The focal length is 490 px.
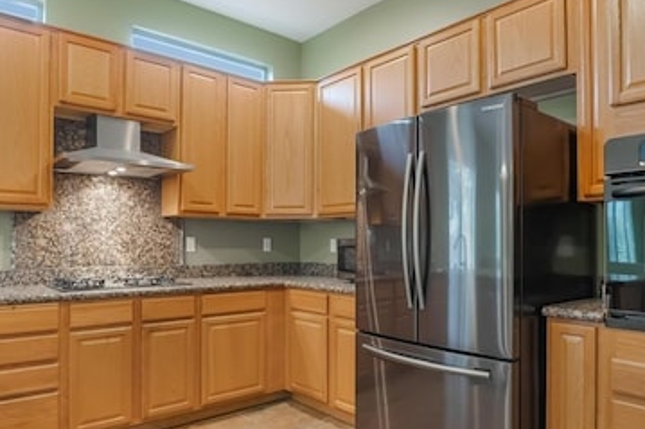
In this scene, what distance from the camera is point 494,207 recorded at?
2082 mm

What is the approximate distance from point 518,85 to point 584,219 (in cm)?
77

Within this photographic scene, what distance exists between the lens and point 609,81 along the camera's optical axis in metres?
2.08

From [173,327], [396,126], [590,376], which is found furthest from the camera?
[173,327]

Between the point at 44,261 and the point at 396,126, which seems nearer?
the point at 396,126

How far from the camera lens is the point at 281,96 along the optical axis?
3884mm

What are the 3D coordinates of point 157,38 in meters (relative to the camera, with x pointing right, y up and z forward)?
(-1.25, 1.32, 3.85)

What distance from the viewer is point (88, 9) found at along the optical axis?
3.47 m

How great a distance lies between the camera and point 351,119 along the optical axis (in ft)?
11.6

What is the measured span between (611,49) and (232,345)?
269cm

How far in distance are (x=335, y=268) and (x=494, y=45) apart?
210 cm

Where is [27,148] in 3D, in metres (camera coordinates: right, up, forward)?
(-1.67, 0.37, 2.86)

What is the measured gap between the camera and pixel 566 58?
2.36m

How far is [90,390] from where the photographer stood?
2737mm

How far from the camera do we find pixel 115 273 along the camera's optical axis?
3410 mm

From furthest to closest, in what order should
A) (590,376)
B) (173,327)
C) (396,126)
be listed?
(173,327)
(396,126)
(590,376)

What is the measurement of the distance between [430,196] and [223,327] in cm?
171

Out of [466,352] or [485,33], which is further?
[485,33]

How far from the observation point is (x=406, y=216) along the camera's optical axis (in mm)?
2404

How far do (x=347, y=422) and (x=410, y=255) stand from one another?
1.42 metres

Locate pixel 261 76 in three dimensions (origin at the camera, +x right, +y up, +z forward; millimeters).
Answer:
(-535, 1216, 4474)

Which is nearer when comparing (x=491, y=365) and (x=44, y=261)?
(x=491, y=365)

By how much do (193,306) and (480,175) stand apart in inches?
77.3
